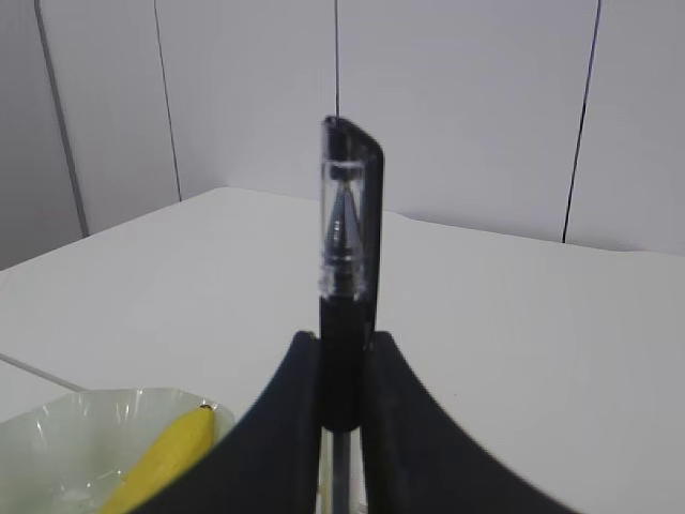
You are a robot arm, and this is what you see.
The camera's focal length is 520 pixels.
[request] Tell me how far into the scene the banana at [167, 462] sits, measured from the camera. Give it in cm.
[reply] 34.6
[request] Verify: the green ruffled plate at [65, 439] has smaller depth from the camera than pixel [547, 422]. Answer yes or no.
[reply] Yes
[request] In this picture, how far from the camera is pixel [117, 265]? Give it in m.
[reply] 0.767
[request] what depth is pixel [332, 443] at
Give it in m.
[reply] 0.114
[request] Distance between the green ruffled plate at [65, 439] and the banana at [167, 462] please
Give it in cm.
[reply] 9.7
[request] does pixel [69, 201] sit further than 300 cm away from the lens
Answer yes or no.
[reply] No
